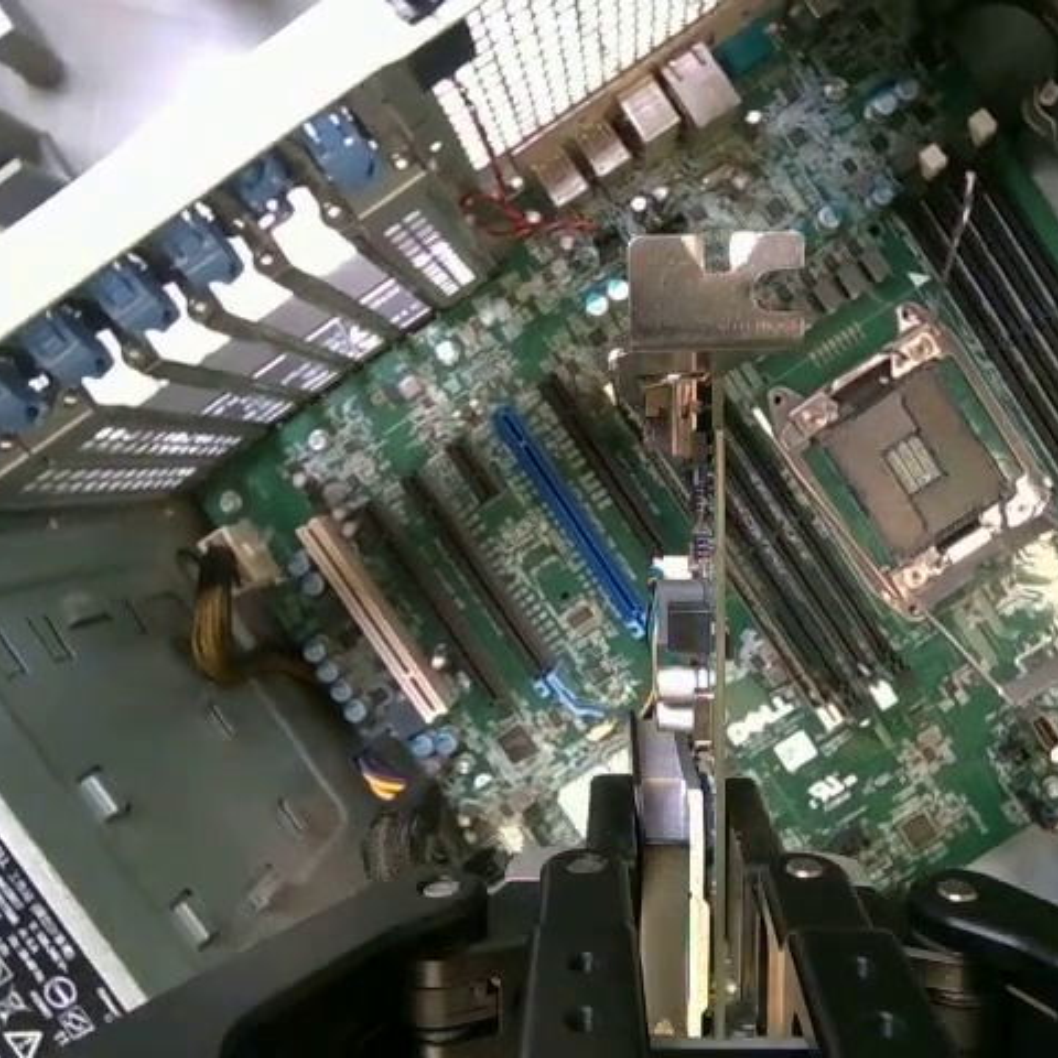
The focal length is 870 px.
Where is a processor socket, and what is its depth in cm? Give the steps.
Pixel: (929, 463)
Opposite edges: (851, 373), (980, 563)
Span in pixels = sqrt((980 - 851)^2 + (563 - 373)^2) = 230 px
Physical span: about 8.3 cm
Depth = focal length * physical span / span in pixels = 870 * 8.3 / 230 = 31.4 cm
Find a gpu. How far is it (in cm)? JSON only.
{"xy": [713, 662], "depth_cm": 14.3}
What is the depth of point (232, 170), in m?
0.170
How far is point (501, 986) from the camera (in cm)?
9.7
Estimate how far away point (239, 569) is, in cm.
30.4
